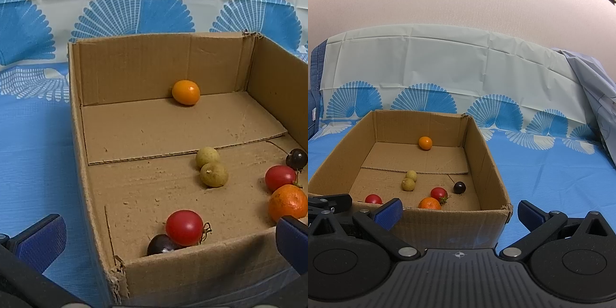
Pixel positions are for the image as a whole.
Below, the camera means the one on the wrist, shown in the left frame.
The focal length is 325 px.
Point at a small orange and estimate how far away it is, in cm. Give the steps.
Location: (185, 92)
Endpoints: (172, 87), (199, 96)
Size in pixels = sqrt((199 - 172)^2 + (96 - 87)^2) = 28 px
Actual size ≈ 4.3 cm
Depth = focal length * actual size / size in pixels = 325 * 4.3 / 28 = 49.9 cm
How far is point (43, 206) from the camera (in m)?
0.34
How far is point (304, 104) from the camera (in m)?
0.39
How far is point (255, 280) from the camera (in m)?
0.17
